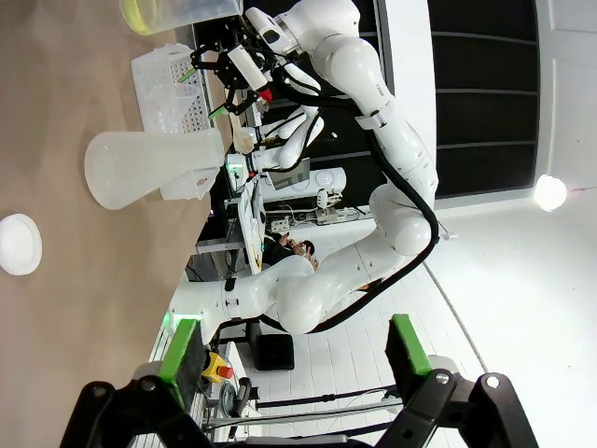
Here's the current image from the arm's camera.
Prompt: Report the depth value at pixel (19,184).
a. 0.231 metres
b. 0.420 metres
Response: a.

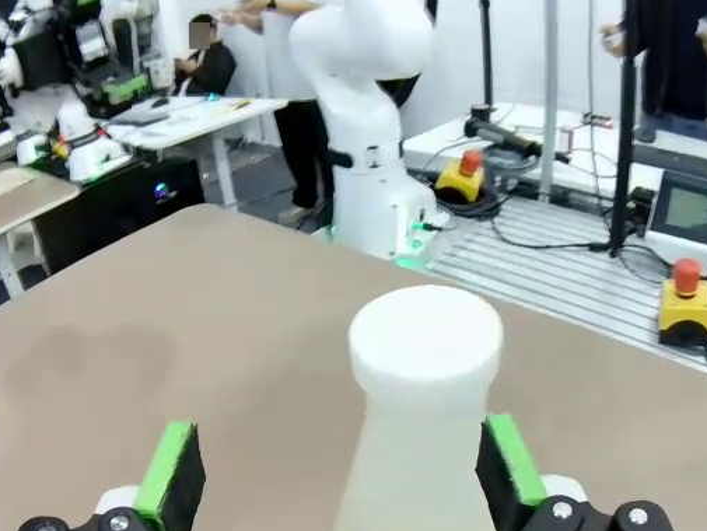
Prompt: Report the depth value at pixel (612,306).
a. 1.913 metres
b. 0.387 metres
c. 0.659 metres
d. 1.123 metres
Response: c.

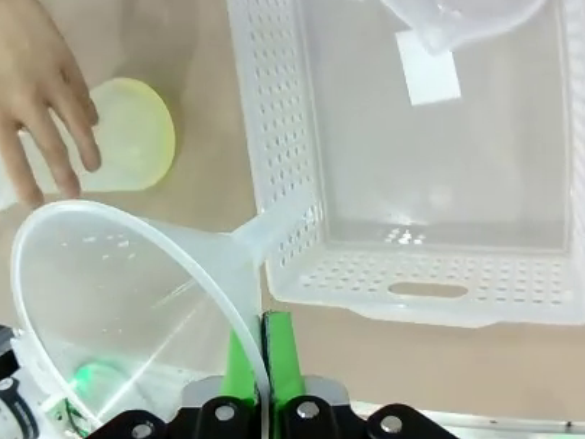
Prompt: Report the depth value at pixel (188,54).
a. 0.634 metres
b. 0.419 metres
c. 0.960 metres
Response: b.

